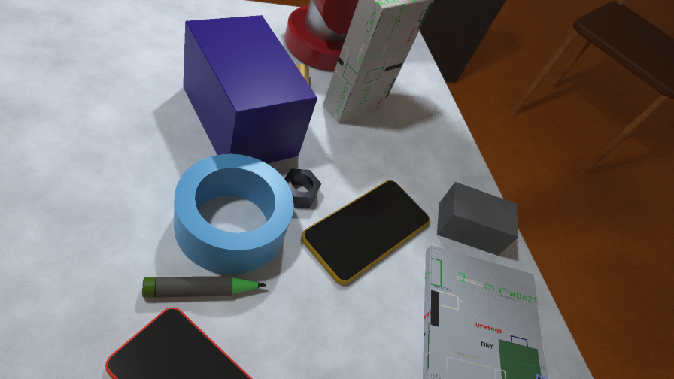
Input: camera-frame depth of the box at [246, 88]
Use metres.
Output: 0.48
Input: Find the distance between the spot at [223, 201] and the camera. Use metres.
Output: 0.51
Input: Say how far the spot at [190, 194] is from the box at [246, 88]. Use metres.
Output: 0.12
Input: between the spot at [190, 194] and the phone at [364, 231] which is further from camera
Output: phone at [364, 231]
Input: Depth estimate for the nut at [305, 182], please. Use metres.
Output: 0.54
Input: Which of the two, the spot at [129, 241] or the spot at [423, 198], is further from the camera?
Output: spot at [423, 198]
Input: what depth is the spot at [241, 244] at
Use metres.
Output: 0.43
